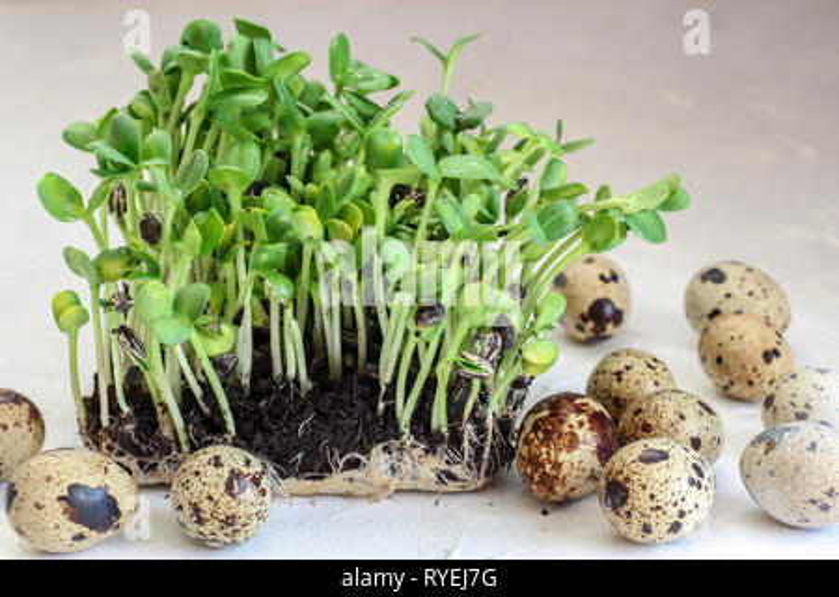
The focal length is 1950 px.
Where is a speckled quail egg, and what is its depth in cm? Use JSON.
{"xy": [69, 500], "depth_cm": 48.8}
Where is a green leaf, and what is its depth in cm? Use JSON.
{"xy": [468, 168], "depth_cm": 49.5}
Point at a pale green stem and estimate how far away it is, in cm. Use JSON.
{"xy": [213, 383], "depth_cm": 51.5}
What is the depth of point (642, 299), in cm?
69.5
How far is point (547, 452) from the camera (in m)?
0.52
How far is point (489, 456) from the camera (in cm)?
53.2
